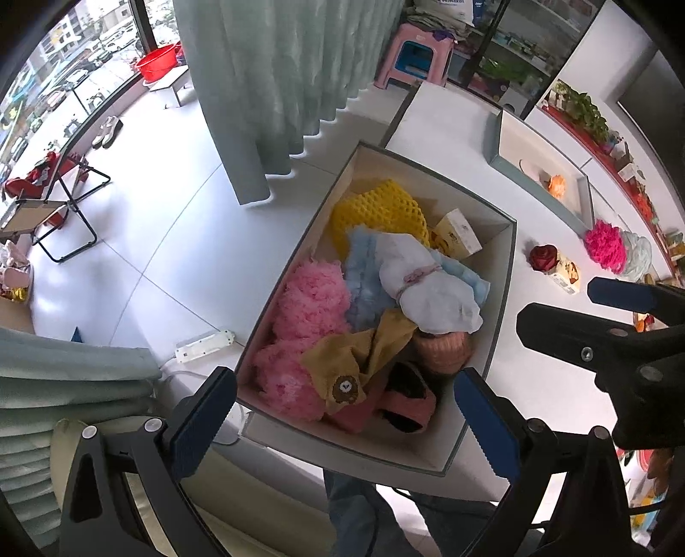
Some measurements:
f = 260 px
Query: What's the length of the vector from point (433,206) to point (169,390)?
Options: 52.9 in | 26.8 in | 74.4 in | 37.7 in
Result: 37.7 in
Query: What distance is point (433,206) from the camera at?
Options: 19.2 in | 11.7 in
Result: 11.7 in
Query: How far is point (504,408) from where the picture was taken?
Options: 5.3 in | 10.2 in | 2.8 in
Result: 2.8 in
Query: closer one? point (418,431) / point (169,390)
Options: point (418,431) | point (169,390)
Result: point (418,431)
Query: is point (510,144) more distant from the lens than point (302,180)
Options: No | Yes
Result: No
Query: How far is point (478,463) from me, looking through this camera?
Options: 10.7 in | 1.1 in | 4.9 in | 2.3 in
Result: 10.7 in
Query: How much is the distance from point (478,463) to point (302,180)?
Options: 40.7 in | 21.4 in
Result: 40.7 in
